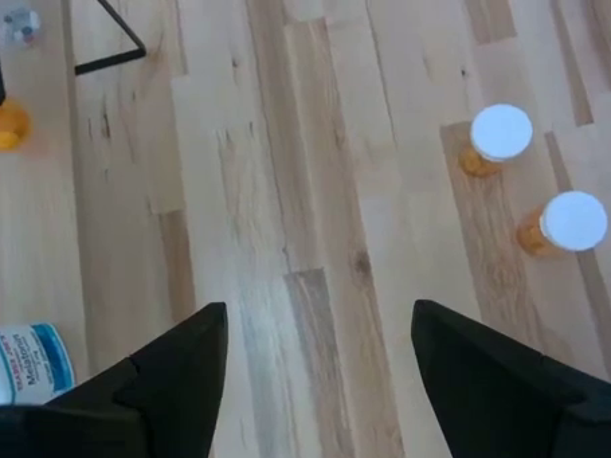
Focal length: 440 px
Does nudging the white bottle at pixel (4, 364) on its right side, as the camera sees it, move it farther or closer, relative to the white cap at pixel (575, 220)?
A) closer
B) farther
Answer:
B
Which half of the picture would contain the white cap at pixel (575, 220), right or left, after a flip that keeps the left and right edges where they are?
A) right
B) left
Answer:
A
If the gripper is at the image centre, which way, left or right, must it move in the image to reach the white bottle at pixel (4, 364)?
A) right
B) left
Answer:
B
